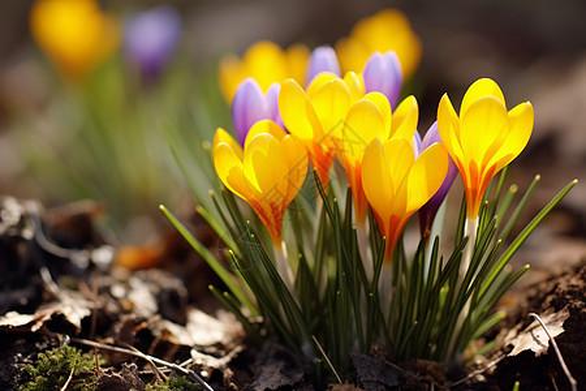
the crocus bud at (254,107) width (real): 0.8 inches
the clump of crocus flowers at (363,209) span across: 4.4 inches
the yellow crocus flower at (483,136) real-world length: 1.8 inches
